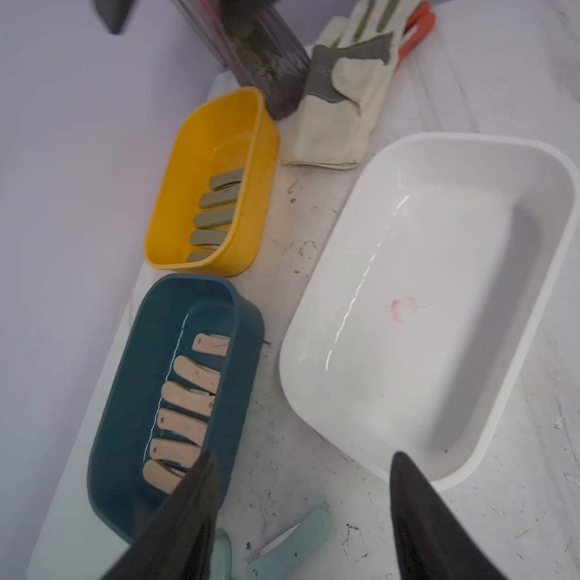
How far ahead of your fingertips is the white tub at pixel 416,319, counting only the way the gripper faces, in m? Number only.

0.190

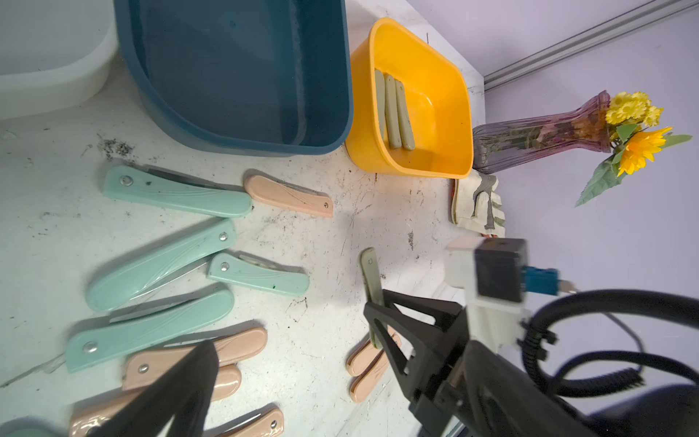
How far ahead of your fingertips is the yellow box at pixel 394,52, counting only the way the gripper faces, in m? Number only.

0.317

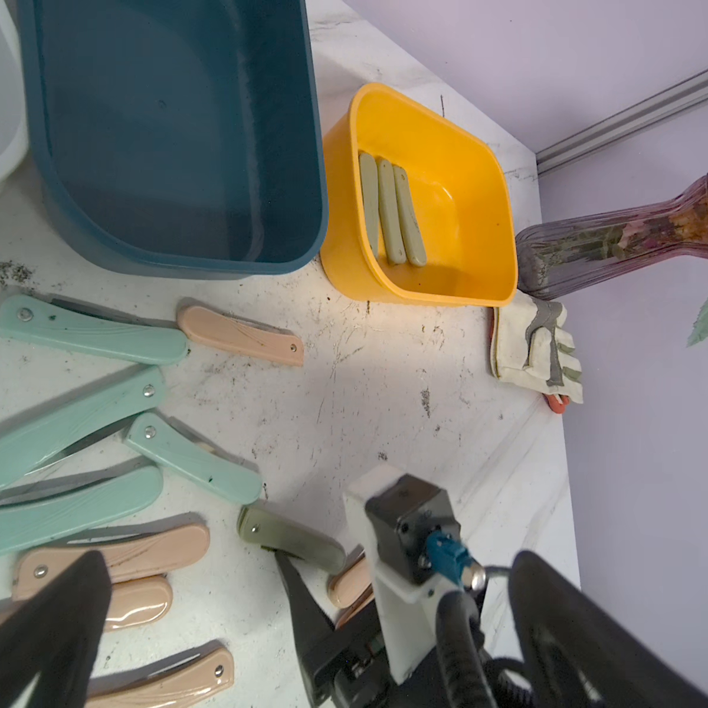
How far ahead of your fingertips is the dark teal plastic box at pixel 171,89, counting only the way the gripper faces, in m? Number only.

0.258

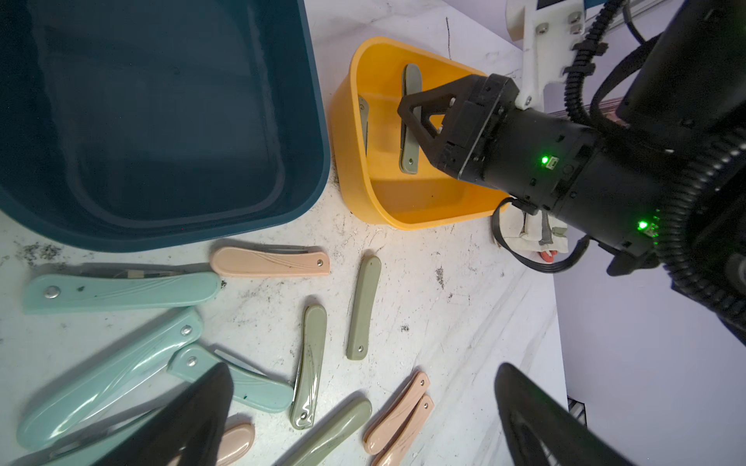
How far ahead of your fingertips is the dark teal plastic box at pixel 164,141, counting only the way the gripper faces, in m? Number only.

0.135

